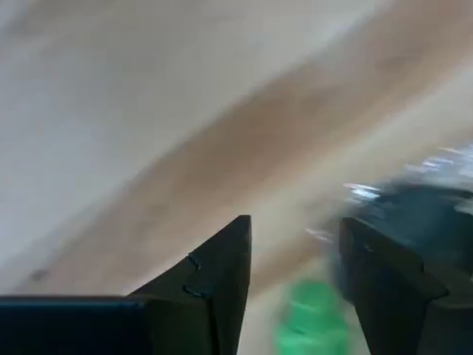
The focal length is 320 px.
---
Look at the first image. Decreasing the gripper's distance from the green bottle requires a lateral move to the right.
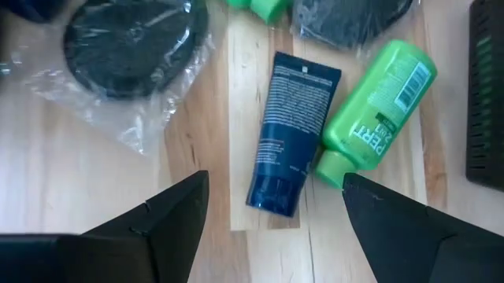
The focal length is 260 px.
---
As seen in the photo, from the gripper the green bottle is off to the right.
